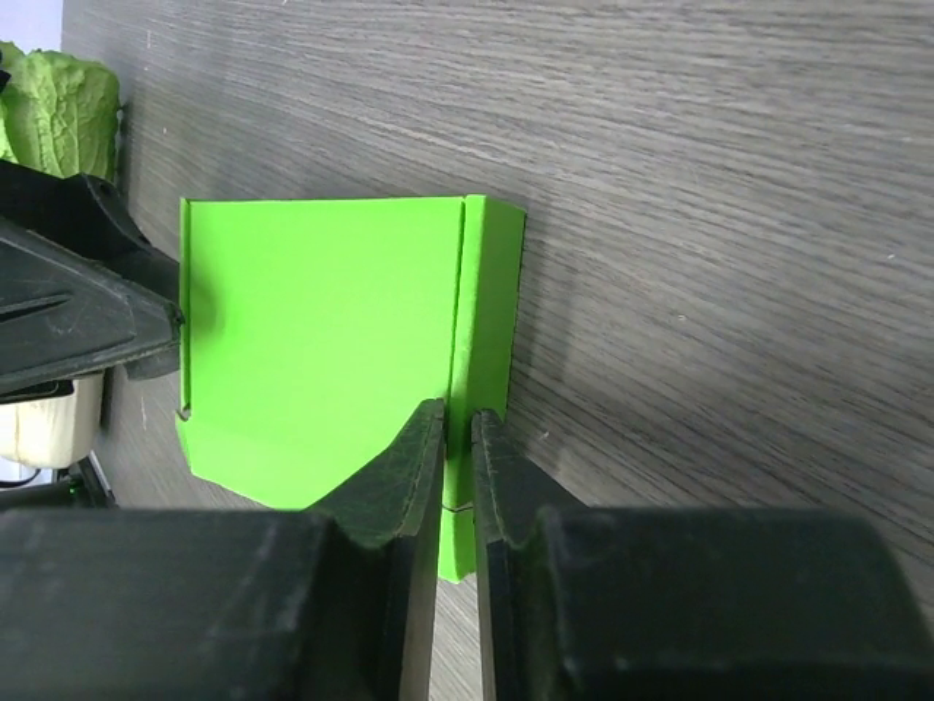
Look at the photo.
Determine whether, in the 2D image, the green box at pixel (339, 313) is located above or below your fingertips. above
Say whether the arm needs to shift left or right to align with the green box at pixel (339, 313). left
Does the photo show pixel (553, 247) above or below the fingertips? above
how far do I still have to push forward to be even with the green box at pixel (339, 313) about 3.3 cm
